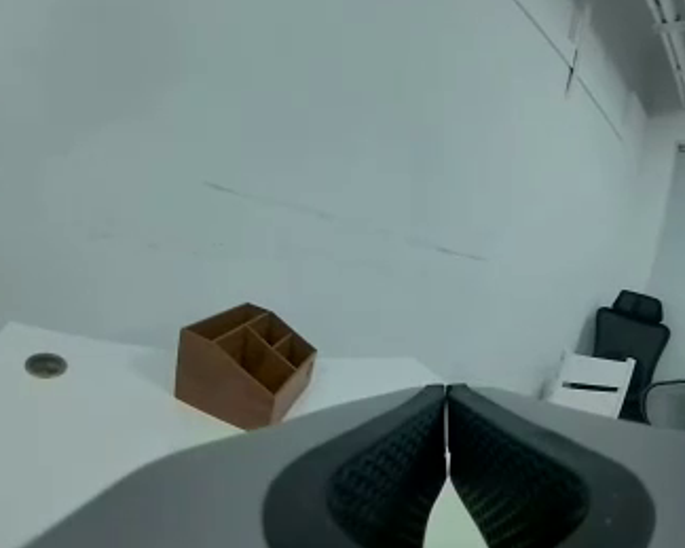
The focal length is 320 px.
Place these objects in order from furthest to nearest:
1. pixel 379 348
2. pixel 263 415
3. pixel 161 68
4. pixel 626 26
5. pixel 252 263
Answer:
pixel 626 26 → pixel 379 348 → pixel 252 263 → pixel 161 68 → pixel 263 415

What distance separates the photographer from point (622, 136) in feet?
4.761

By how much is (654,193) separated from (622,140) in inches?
21.99

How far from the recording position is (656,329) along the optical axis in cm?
139.8

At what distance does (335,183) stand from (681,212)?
2451mm

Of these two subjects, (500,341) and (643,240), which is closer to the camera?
(500,341)

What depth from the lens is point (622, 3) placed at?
116.7 cm

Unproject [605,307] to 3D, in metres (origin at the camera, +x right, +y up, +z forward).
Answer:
(1.815, -0.306, 1.762)

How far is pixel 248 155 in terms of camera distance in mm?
759

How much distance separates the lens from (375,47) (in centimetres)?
77.7

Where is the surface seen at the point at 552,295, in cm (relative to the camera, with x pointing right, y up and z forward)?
(111.6, -14.7, 148.1)

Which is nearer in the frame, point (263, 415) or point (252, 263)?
point (263, 415)

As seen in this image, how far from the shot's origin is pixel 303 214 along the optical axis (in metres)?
0.858

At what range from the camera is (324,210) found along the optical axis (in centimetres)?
87.5

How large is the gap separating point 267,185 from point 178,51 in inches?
14.71

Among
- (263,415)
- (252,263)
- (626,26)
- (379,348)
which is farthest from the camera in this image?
(626,26)

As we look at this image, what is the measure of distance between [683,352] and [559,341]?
0.993 m

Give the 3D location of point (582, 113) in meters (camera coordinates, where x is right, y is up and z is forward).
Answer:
(1.228, 0.849, 1.224)

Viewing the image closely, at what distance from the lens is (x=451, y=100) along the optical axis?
36.20 inches

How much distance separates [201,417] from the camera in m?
0.476

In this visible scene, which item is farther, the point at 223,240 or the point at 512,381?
the point at 512,381

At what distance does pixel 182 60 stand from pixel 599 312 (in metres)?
2.507

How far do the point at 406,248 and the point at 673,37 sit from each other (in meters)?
2.085
